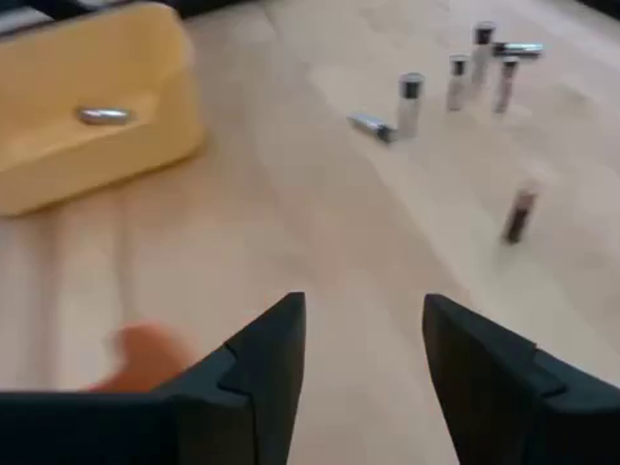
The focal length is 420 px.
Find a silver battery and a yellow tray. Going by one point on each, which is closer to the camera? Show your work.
Silver battery: at (412, 79), depth ≈ 29.6 cm
Yellow tray: at (3, 134), depth ≈ 37.6 cm
Comparison: 29.6 < 37.6
Closer to the camera: silver battery
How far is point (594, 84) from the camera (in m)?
0.35
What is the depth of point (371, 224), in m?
0.28
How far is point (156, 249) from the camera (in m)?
0.29
